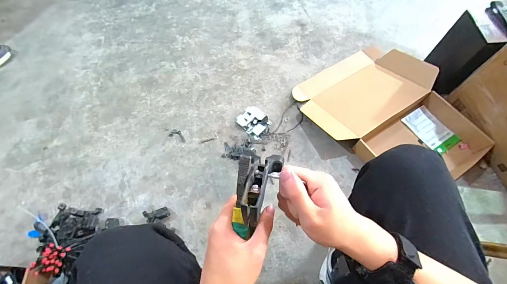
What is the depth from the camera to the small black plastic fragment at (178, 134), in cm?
94.6
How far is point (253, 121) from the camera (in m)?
0.932
